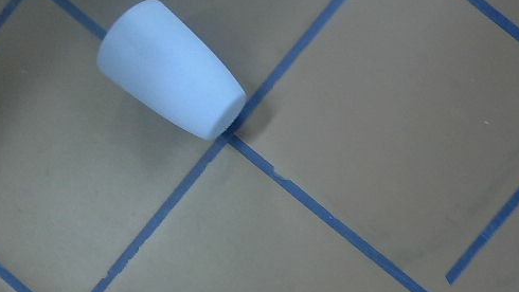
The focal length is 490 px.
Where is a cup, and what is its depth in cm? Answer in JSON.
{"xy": [151, 55], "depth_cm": 38.7}
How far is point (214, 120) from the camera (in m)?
0.405
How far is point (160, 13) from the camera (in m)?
0.384
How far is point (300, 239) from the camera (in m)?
0.456
